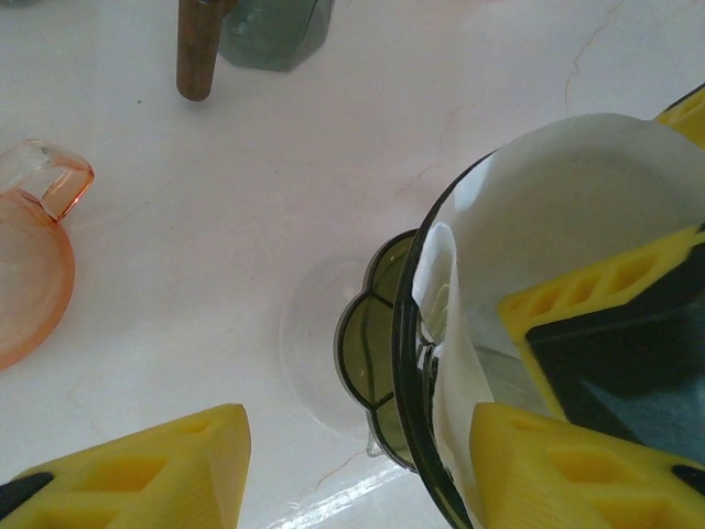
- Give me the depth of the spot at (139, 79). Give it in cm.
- 26.4 centimetres
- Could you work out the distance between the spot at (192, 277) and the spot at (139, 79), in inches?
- 5.0 inches
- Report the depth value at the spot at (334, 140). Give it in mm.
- 294 millimetres
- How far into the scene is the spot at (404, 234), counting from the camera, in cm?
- 17.2 centimetres
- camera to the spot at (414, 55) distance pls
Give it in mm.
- 325 millimetres
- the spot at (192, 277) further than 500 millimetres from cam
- nope
